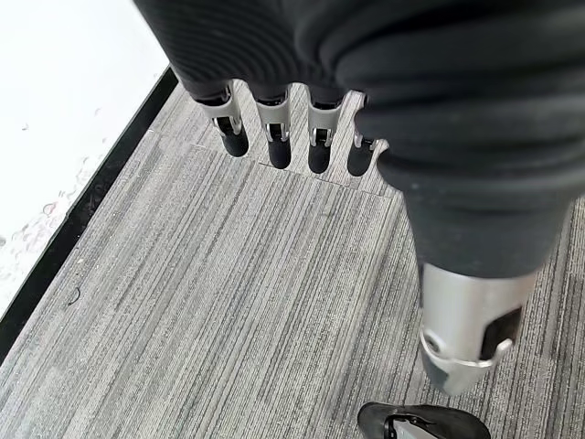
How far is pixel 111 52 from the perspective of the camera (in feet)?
2.097

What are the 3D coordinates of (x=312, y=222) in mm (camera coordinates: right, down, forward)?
(29, -27, 589)

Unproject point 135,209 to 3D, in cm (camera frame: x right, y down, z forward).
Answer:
(-38.5, -6.1, 67.8)

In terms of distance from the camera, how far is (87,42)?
1.948ft

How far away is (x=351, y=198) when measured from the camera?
1.938 ft

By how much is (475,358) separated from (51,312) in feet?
2.656

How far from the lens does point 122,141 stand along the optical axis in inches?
28.24

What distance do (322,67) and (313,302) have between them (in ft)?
1.632

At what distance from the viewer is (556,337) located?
0.443m

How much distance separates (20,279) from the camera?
602mm

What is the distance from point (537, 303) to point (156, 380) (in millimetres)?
678

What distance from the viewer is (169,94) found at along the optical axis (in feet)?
2.610

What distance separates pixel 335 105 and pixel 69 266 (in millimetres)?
759

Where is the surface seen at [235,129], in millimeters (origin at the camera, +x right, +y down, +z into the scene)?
(-34, -57, 154)

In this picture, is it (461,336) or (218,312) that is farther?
(218,312)

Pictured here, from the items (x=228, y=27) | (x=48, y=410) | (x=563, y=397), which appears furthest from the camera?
(x=48, y=410)

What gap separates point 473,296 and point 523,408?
518mm

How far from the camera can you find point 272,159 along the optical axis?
0.189 m

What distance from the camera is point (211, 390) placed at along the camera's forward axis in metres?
0.512

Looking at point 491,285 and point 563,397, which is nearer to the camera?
point 491,285

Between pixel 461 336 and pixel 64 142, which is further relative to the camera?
pixel 64 142

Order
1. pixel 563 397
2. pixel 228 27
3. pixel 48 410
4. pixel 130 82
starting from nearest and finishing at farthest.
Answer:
pixel 228 27 → pixel 563 397 → pixel 48 410 → pixel 130 82

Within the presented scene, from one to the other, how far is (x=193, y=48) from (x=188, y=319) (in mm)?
570
